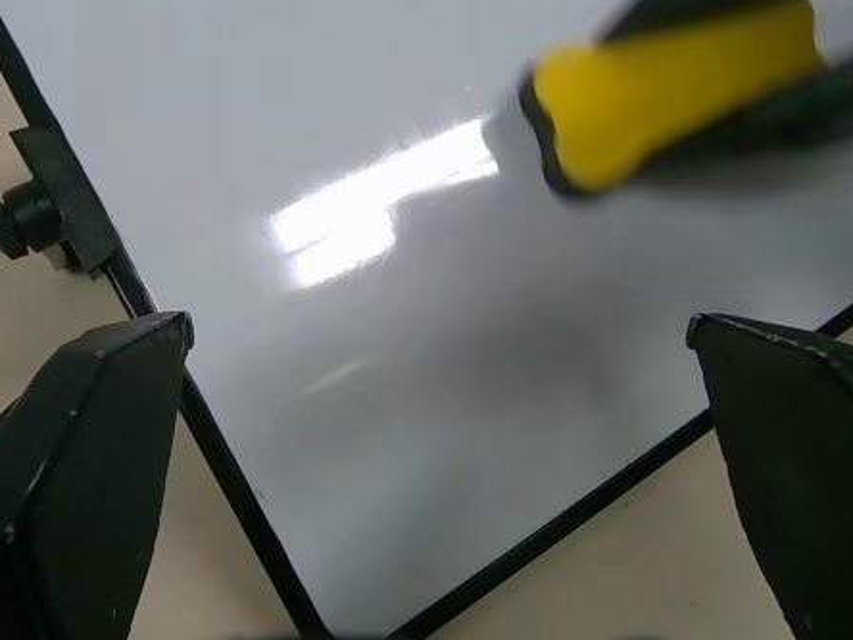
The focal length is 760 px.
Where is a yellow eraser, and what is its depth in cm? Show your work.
Pixel: (609, 102)
Edges: (539, 134), (814, 42)
Size in the image = sqrt((814 - 539)^2 + (134 - 42)^2) = 290 px
Actual size ≈ 6.5 cm
Depth = focal length * actual size / size in the image = 760 * 6.5 / 290 = 17.0 cm
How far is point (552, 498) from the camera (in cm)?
16.3
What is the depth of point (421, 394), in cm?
16.1
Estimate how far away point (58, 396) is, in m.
0.071
